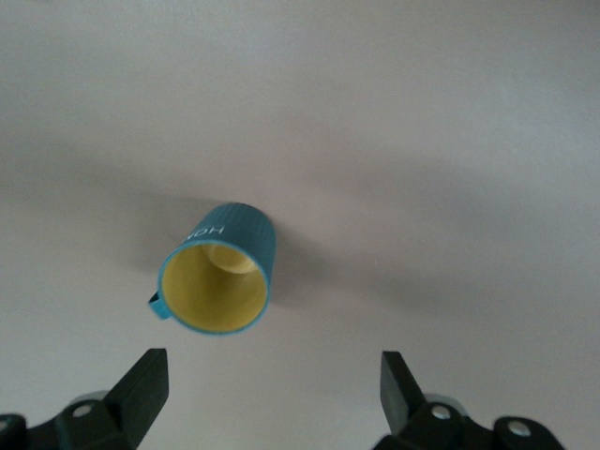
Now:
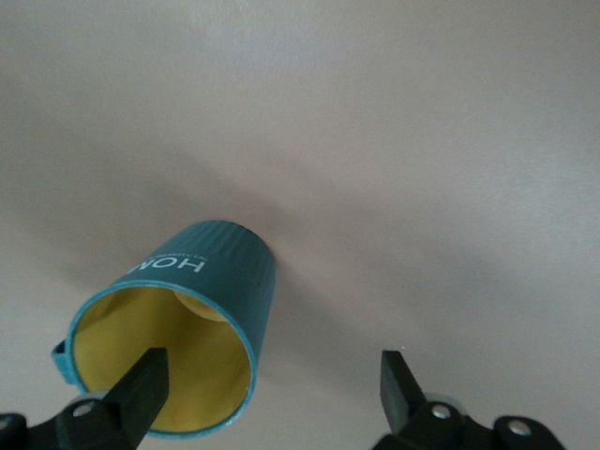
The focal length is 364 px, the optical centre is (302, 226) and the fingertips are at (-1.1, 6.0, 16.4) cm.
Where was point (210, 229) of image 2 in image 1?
[224, 209]
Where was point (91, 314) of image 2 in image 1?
[168, 271]
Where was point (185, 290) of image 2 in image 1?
[216, 242]
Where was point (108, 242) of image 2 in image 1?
[158, 235]
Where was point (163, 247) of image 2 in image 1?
[197, 226]
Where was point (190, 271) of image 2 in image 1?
[216, 233]
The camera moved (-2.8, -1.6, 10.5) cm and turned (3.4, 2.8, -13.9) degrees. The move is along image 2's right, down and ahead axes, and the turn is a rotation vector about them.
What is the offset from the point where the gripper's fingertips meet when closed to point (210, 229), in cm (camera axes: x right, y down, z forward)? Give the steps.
In image 1: (224, 209)
Lens distortion: small
With the camera's turn undone = (224, 209) rotated by (-3.4, -2.8, 13.9) degrees = (209, 210)
Parallax in y = 210 - 229 = -19 px
Pixels from centre = 210 - 226 = -16 px
Depth = (focal length · move down - pixels from centre · move ahead) / parallax = (364 · (-1.6) - (-16) · 10.5) / (-19) = (-582.4 - (-168)) / (-19) = -414.4 / (-19) = 21.8 cm
Right of the camera = (x - centre x) · depth / focal length = (210 - 302) · 21.8 / 364 = -5.5 cm
Down from the camera = (y - centre y) · depth / focal length = (229 - 226) · 21.8 / 364 = 0.2 cm
From the fingertips = (right, down, depth) - fingertips = (-5.5, 0.2, 21.8) - (-1.1, 6.0, 16.4) = (-4.4, -5.8, 5.4) cm
If I closed now, would that point be between the fingertips? no
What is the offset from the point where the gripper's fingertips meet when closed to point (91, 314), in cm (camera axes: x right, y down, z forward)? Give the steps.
In image 1: (168, 271)
Lens distortion: small
With the camera's turn undone = (168, 271) rotated by (-3.4, -2.8, 13.9) degrees = (137, 257)
Parallax in y = 257 - 314 = -57 px
Pixels from centre = 257 - 226 = 31 px
Depth = (focal length · move down - pixels from centre · move ahead) / parallax = (364 · (-1.6) - 31 · 10.5) / (-57) = (-582.4 - 325.5) / (-57) = -907.9 / (-57) = 15.9 cm
Right of the camera = (x - centre x) · depth / focal length = (91 - 302) · 15.9 / 364 = -9.2 cm
Down from the camera = (y - centre y) · depth / focal length = (314 - 226) · 15.9 / 364 = 3.8 cm
From the fingertips = (right, down, depth) - fingertips = (-9.2, 3.8, 15.9) - (-1.1, 6.0, 16.4) = (-8.1, -2.2, -0.5) cm
If I closed now, would that point be between the fingertips? no
